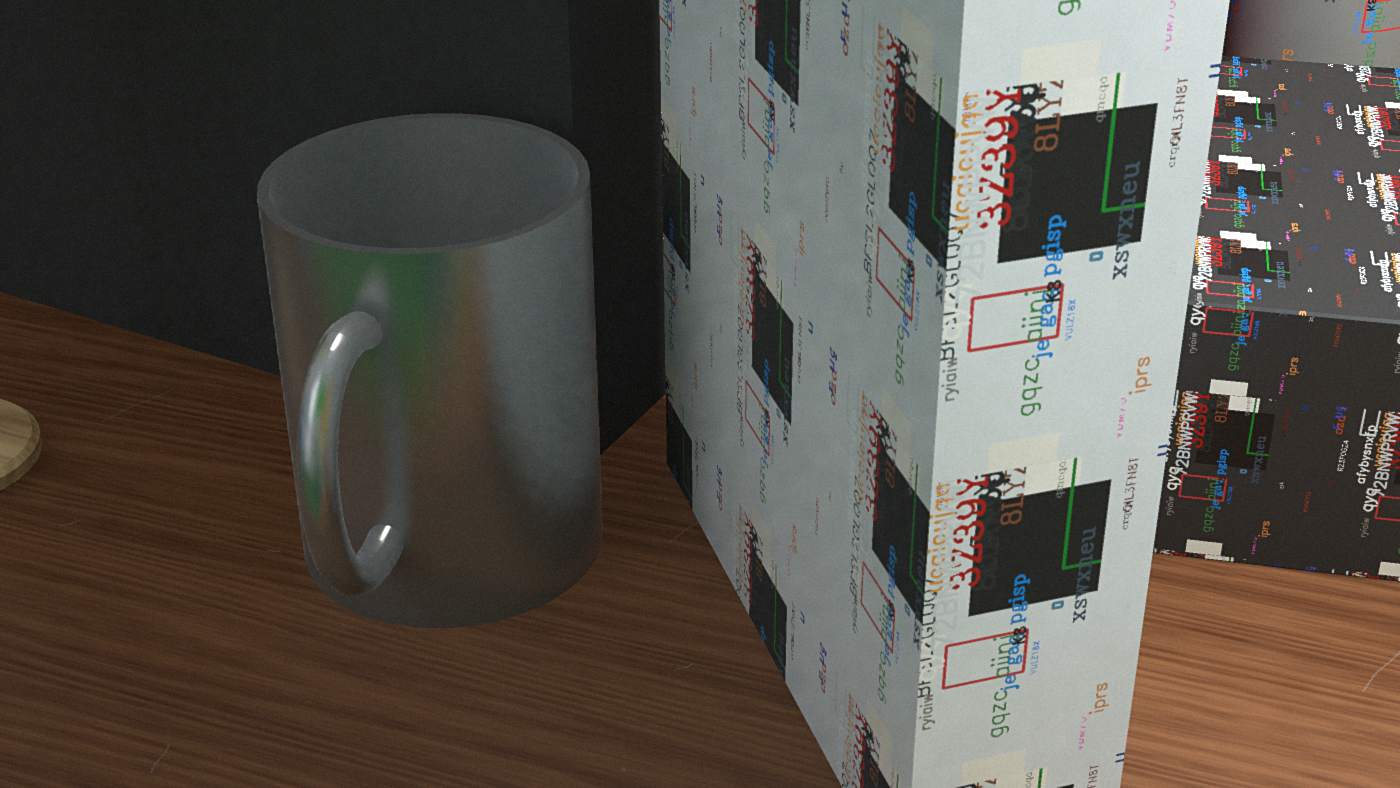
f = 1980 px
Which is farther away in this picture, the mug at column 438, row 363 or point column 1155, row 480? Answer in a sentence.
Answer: Of the mug at column 438, row 363 and point column 1155, row 480, the camera is farther from the mug at column 438, row 363.
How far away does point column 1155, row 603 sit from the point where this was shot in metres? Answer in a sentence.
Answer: The image puts point column 1155, row 603 at a depth of 0.544 metres.
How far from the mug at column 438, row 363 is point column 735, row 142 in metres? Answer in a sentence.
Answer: The estimated distance from the mug at column 438, row 363 to point column 735, row 142 is 0.092 metres.
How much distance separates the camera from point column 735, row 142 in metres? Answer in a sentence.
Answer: Measured from the camera, point column 735, row 142 is 0.481 metres away.
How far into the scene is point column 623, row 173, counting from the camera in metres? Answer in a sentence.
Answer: The distance between the lens and point column 623, row 173 is 0.578 metres.
